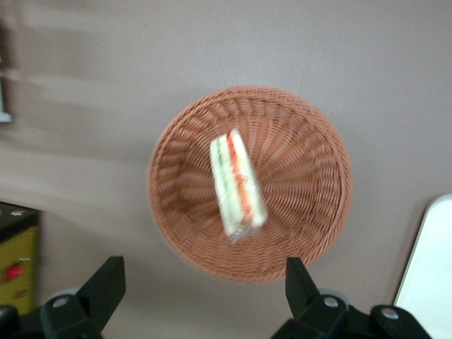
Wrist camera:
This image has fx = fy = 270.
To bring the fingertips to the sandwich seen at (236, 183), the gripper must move 2.4 cm to the right, 0.8 cm up and 18.7 cm forward.
